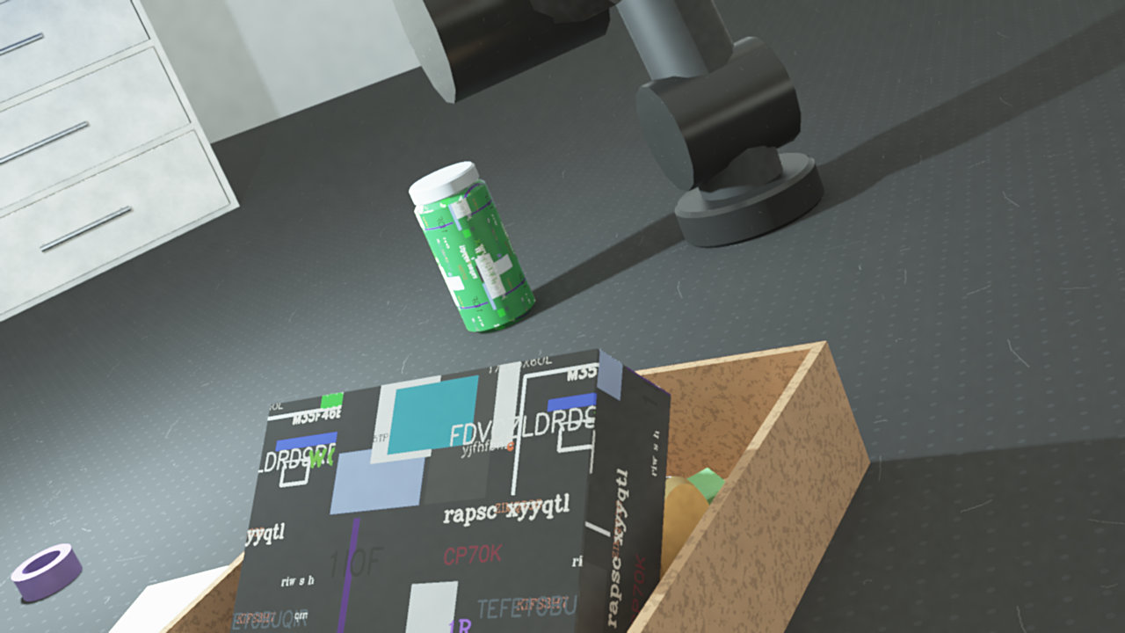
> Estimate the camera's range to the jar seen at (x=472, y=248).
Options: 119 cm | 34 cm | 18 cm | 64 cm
119 cm
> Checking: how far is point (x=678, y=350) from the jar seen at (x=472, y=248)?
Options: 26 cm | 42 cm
26 cm
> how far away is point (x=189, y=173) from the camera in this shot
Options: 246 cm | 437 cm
246 cm
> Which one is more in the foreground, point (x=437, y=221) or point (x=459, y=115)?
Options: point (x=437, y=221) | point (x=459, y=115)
point (x=437, y=221)
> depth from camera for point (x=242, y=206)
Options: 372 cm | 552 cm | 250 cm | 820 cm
250 cm
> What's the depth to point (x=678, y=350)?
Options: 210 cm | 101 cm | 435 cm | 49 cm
101 cm
